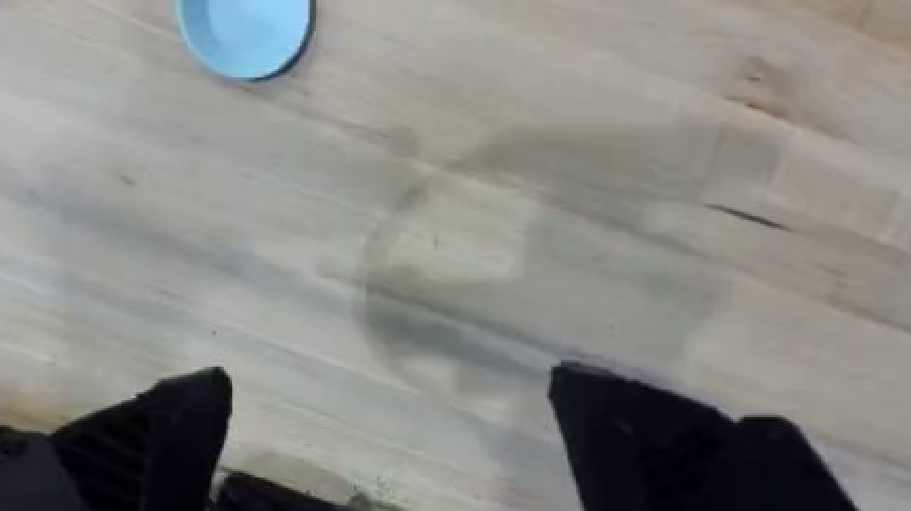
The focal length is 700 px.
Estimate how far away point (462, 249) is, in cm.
44.5
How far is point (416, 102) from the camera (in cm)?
42.5
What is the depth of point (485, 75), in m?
0.419
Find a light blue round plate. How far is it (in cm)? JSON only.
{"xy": [247, 35], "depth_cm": 41.8}
